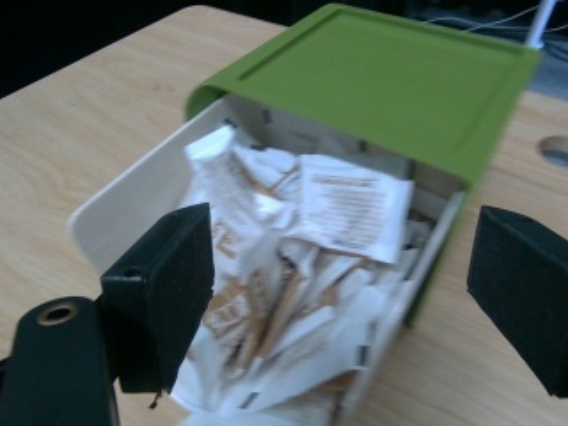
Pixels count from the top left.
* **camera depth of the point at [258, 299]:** 7 inches.
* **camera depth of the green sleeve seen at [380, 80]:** 8 inches.
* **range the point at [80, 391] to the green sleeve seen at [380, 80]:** 7 inches.
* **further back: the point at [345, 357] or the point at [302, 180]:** The point at [302, 180].
